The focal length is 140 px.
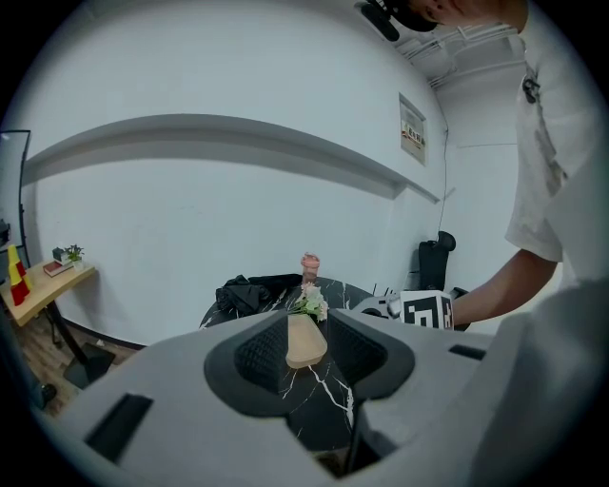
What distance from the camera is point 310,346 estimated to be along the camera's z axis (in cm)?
36.3

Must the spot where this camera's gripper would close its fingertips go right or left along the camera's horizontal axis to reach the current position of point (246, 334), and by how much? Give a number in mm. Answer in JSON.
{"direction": "left", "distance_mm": 42}

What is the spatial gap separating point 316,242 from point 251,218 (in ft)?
1.312

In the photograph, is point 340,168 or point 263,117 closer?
point 263,117

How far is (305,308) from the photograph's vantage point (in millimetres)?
508

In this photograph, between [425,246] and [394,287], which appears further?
[394,287]

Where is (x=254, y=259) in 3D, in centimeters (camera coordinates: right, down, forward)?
(-28.2, 10.5, 75.7)

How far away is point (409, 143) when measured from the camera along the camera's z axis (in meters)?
0.871

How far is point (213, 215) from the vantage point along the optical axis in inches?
25.05

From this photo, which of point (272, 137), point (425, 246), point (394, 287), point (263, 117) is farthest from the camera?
point (394, 287)

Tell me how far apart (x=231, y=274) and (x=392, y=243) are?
1190mm

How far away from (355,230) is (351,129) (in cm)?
62.8

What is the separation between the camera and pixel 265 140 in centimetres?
64.0

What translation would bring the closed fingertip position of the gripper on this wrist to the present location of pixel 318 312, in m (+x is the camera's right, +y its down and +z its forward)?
(0.036, 0.210, 0.377)

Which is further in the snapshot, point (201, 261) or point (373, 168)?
point (373, 168)

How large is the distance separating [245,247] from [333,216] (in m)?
0.551

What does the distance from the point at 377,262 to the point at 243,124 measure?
1.285 metres

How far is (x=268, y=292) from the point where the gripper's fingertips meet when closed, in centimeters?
52.6

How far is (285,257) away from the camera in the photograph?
0.821m

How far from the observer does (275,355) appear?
0.086 meters

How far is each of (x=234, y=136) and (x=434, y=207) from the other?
1.781m

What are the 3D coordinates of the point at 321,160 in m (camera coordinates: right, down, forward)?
(0.088, -0.465, 0.770)

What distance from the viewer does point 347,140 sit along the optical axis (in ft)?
2.113

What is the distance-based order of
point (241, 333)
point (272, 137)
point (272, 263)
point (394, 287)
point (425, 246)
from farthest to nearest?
point (394, 287), point (425, 246), point (272, 263), point (272, 137), point (241, 333)

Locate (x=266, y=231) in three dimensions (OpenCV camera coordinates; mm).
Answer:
(-209, -46, 751)

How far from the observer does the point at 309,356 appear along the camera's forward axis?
31.5 cm

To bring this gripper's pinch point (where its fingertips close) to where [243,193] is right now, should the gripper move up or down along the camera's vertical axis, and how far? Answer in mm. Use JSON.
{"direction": "up", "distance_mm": 287}
